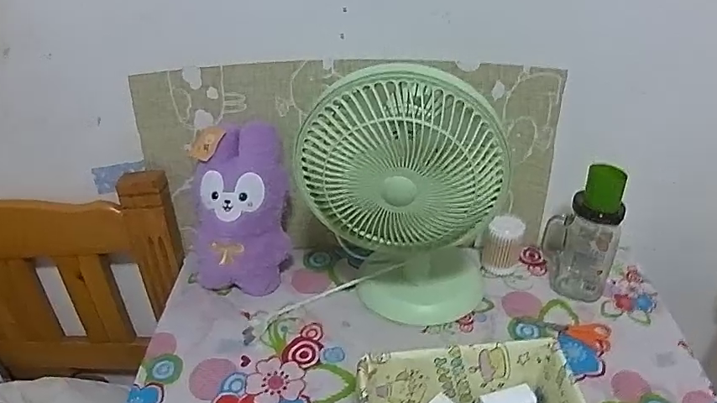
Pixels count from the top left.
<question>To be placed on the purple plush, does the storage box near <405, 379> have to go down or up in the frame?
A) up B) down</question>
<answer>A</answer>
<question>Looking through the camera, how would the storage box near <405, 379> have to move, left/right, up/down and forward/back, to end up at the green desk fan near <400, 163>?
A) 5 millimeters left / 204 millimeters up / 17 millimeters back B) 5 millimeters left / 204 millimeters down / 17 millimeters back</question>
<answer>A</answer>
<question>To put the green desk fan where the purple plush is, should it go right or left in the photo?
A) left B) right</question>
<answer>A</answer>
<question>Does the green desk fan exceed the width that fits between gripper fingers opened to 100 millimeters?
A) No B) Yes</question>
<answer>B</answer>
